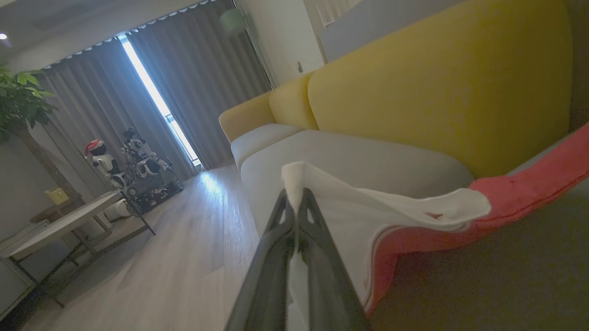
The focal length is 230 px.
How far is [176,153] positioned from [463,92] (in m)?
3.481

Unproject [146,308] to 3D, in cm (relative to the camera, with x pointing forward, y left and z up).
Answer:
(107.0, 72.3, -65.0)

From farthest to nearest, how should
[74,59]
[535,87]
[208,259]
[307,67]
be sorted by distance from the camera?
[74,59], [307,67], [208,259], [535,87]

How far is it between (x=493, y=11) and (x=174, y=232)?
2.070m

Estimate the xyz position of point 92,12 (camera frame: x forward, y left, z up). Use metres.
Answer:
(2.535, 2.428, 1.969)

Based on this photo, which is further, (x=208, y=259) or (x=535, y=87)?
(x=208, y=259)

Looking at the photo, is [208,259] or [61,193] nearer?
[208,259]

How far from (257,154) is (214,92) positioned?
2.366 metres

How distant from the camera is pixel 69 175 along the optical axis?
2.749 meters

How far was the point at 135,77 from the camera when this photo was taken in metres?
2.928

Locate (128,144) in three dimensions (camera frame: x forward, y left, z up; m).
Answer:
(2.786, 2.087, 0.393)

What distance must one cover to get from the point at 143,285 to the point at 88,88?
115.66 inches

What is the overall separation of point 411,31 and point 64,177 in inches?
133.15

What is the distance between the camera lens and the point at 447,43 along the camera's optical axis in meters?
0.522

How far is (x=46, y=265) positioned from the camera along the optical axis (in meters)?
1.627

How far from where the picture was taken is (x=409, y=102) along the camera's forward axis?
70.0 cm

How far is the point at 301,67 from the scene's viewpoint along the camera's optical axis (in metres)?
2.122

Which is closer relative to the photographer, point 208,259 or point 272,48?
point 208,259

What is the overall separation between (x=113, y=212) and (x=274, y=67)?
2724 mm

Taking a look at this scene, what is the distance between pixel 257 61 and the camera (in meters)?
3.353

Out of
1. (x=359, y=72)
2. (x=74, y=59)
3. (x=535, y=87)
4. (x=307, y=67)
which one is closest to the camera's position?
(x=535, y=87)

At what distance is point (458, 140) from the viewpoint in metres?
0.596

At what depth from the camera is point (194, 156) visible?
3426 millimetres
